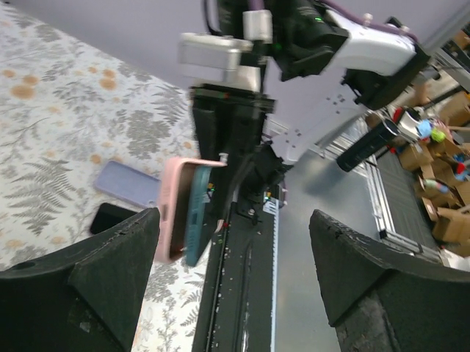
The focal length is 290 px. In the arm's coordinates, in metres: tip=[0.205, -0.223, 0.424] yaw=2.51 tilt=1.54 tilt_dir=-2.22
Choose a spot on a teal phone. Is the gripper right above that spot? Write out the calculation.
Teal phone: pixel (194, 245)
Going straight down, the gripper lands at: (197, 253)
Offset right in the picture ≈ -0.003 m
Offset up in the picture ≈ 0.004 m
Picture right, in the arm's axes = (cos(yaw), sin(yaw)) = (cos(2.51), sin(2.51)) = (-0.807, 0.590)
Picture up, in the arm's axes = (-sin(yaw), cos(yaw)) = (-0.590, -0.807)
Move = offset right · picture right + offset up · picture up = -0.003 · (-0.807, 0.590) + 0.004 · (-0.590, -0.807) = (0.000, -0.005) m
New position = tip + move = (0.205, -0.223) + (0.000, -0.005) = (0.205, -0.228) m
Distance to move = √(0.000² + (-0.005)²) = 0.005 m
Lined up (within 0.02 m)? 0.005 < 0.02, so yes
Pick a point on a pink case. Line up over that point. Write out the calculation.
Pink case: pixel (173, 165)
Going straight down, the gripper lands at: (197, 253)
Offset right in the picture ≈ -0.029 m
Offset up in the picture ≈ 0.047 m
Picture right, in the arm's axes = (cos(yaw), sin(yaw)) = (cos(2.51), sin(2.51)) = (-0.807, 0.590)
Picture up, in the arm's axes = (-sin(yaw), cos(yaw)) = (-0.590, -0.807)
Move = offset right · picture right + offset up · picture up = -0.029 · (-0.807, 0.590) + 0.047 · (-0.590, -0.807) = (-0.004, -0.055) m
New position = tip + move = (0.205, -0.223) + (-0.004, -0.055) = (0.201, -0.278) m
Distance to move = √((-0.004)² + (-0.055)²) = 0.055 m
Lined up before moving (within 0.02 m)? 0.055 ≥ 0.02, so no
